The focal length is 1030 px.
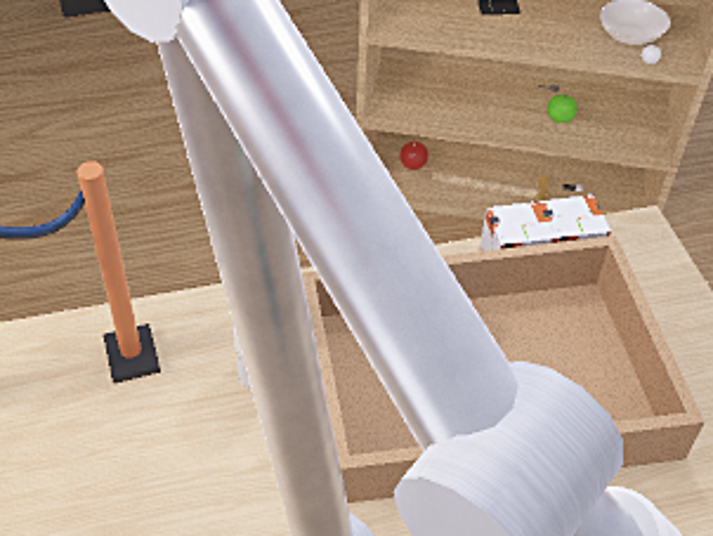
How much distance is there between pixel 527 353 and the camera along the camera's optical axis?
4.029 feet

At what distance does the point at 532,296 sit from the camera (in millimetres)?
1283

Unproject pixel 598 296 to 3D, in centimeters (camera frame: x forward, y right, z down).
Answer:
(128.7, 29.4, 3.4)

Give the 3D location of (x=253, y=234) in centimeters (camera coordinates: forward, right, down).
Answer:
(62.3, -6.3, -2.0)

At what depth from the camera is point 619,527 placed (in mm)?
467

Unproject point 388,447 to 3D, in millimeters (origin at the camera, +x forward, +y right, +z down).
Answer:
(1139, 34, 196)

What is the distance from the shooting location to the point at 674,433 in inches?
43.23

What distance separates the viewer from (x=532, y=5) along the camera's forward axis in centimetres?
225.4

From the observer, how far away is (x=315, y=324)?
45.43 inches

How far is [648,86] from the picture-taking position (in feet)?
7.995

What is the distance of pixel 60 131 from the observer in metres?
2.692

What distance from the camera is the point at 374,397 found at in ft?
3.871

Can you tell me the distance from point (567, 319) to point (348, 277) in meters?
0.845
